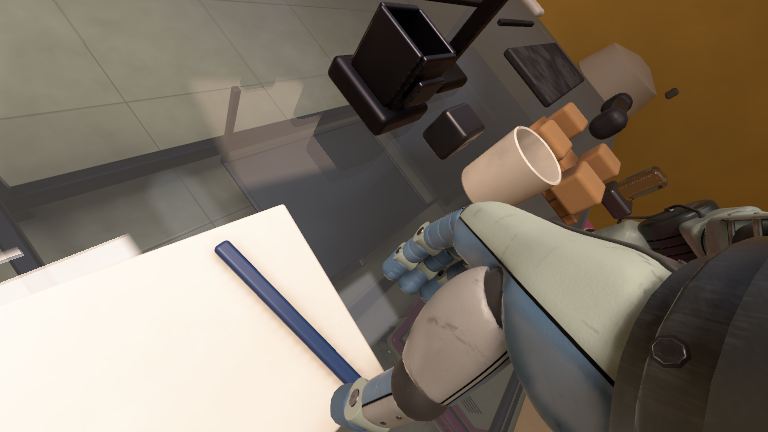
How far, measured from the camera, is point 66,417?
0.13 m

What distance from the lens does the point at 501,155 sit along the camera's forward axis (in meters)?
0.34

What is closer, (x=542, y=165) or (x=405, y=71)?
(x=405, y=71)

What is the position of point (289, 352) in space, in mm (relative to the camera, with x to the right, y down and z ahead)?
(-63, 91, 192)

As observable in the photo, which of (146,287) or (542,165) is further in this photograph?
(542,165)

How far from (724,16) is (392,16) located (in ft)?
7.49

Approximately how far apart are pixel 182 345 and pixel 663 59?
8.236 feet

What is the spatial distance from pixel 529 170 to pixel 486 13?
245mm

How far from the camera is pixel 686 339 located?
0.03 meters

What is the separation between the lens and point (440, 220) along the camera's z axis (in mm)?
136

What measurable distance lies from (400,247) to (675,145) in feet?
8.14

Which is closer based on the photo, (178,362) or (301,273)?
(178,362)

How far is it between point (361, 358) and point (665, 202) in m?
2.60

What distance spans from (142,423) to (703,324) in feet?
0.70

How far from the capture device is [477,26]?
41.3 centimetres

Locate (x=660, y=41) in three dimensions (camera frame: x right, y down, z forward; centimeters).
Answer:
(159.0, -100.4, 165.4)

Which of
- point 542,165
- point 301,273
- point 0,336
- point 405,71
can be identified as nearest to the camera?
point 0,336

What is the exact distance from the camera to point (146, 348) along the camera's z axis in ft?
0.52

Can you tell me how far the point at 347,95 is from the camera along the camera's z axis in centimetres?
33.3

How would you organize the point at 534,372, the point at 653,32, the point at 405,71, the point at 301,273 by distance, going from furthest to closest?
the point at 653,32, the point at 405,71, the point at 301,273, the point at 534,372

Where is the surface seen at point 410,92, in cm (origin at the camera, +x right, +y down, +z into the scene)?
(2.8, -13.3, 30.9)

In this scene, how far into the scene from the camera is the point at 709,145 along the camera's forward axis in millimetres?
1708

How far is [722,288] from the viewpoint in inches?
1.38
